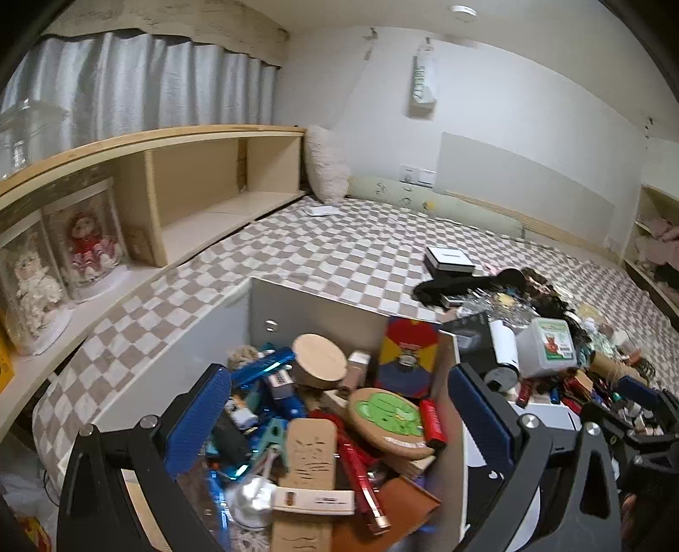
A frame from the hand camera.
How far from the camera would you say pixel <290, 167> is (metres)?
Estimated at 0.966 metres.
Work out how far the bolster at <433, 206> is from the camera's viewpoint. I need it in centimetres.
108.4 centimetres from the camera.
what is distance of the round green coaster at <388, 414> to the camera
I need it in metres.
0.222 metres from the camera.
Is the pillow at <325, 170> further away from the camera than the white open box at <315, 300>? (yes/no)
Yes
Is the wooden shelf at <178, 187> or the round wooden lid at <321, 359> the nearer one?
That would be the round wooden lid.
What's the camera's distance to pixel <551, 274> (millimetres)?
Roughly 725 millimetres from the viewpoint.
